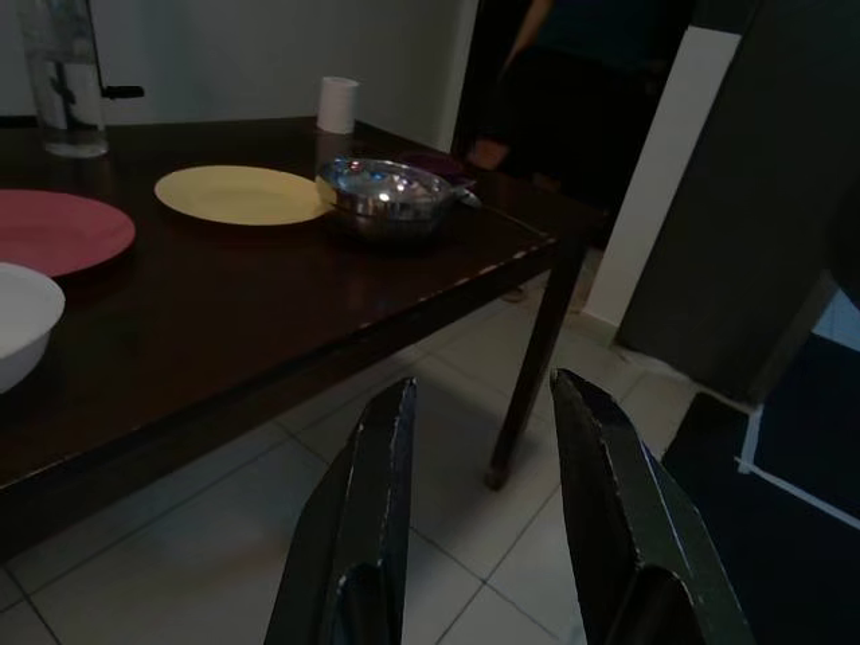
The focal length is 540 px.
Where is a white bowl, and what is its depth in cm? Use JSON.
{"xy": [31, 296], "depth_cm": 35.9}
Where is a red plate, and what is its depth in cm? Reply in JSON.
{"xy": [58, 234], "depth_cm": 51.7}
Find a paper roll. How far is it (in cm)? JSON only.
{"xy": [336, 117], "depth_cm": 105.3}
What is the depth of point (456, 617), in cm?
94.2
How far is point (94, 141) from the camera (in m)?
0.709
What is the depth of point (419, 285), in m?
0.558
